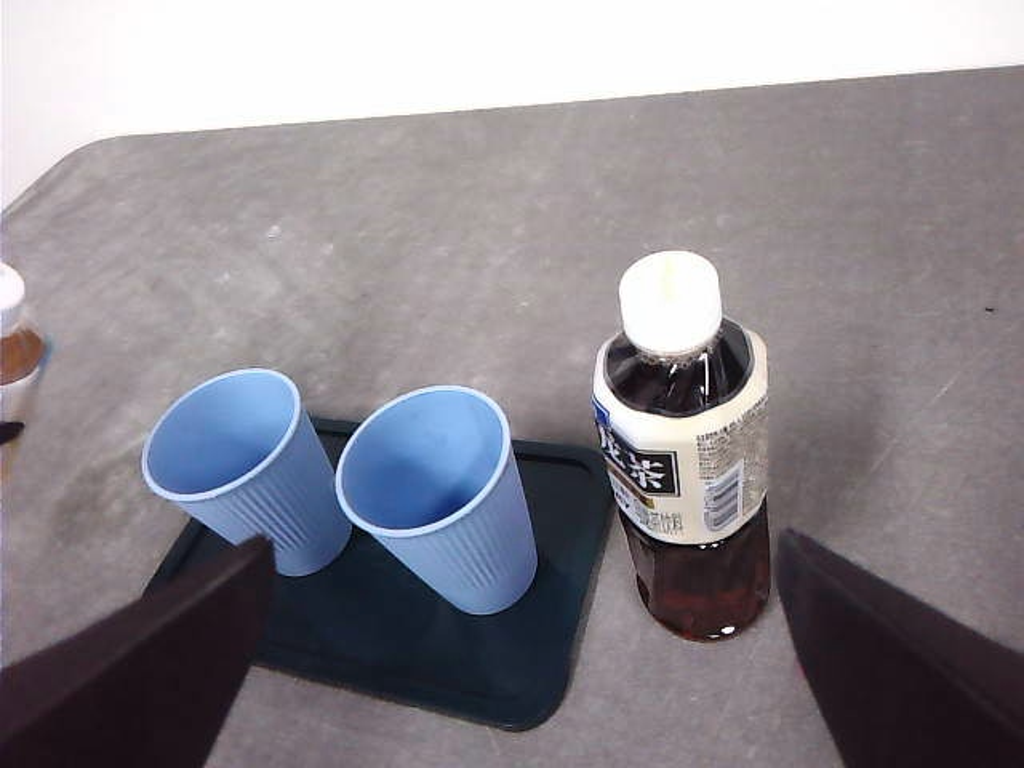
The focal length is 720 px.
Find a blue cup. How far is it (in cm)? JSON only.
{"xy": [236, 455], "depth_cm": 41.4}
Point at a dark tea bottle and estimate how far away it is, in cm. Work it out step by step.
Pixel: (680, 380)
Opposite edges: (602, 446), (767, 444)
Apparent size = √((767 - 602)² + (446 - 444)²) = 165 px
True size ≈ 5.7 cm
Depth = focal length × true size / apparent size = 720 × 5.7 / 165 = 24.9 cm
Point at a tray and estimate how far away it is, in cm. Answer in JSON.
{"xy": [357, 624], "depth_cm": 39.7}
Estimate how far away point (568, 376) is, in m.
0.486
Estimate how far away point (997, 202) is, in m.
0.500
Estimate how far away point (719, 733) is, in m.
0.327
